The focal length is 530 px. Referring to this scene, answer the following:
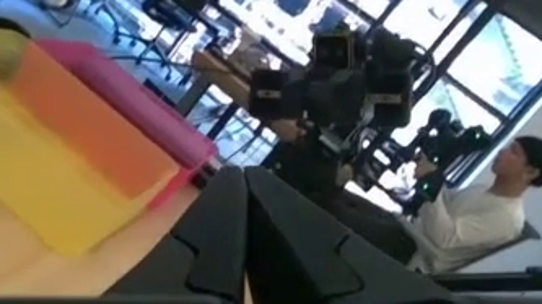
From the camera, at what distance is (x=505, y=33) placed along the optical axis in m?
4.609

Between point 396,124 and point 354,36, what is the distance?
12.1 cm

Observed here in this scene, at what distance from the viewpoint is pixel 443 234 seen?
7.469ft

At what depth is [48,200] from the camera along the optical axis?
0.412 metres

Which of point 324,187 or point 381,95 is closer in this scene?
point 381,95

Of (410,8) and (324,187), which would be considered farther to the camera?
(410,8)

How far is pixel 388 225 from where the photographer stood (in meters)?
2.382

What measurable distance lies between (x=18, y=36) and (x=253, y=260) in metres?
0.579

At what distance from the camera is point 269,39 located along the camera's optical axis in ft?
14.853

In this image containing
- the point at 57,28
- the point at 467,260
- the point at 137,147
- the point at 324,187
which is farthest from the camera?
the point at 57,28

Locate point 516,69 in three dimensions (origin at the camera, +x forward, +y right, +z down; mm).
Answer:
(4619, 2014, -700)

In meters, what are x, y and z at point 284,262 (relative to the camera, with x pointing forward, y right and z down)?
(0.077, 0.002, 0.015)

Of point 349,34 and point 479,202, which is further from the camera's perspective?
point 479,202

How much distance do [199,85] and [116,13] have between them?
108.81 inches

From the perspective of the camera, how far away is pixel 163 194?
0.625 m

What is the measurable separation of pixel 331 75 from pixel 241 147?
2.669 meters

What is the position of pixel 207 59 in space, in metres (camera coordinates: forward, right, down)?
(2.068, -0.254, -0.370)

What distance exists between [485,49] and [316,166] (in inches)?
172.14

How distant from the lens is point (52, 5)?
4127 millimetres

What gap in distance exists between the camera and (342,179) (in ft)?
2.389

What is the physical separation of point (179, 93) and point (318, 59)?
2115 mm

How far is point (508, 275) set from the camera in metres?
0.744

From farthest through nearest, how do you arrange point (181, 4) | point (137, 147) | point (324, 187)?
point (181, 4), point (324, 187), point (137, 147)
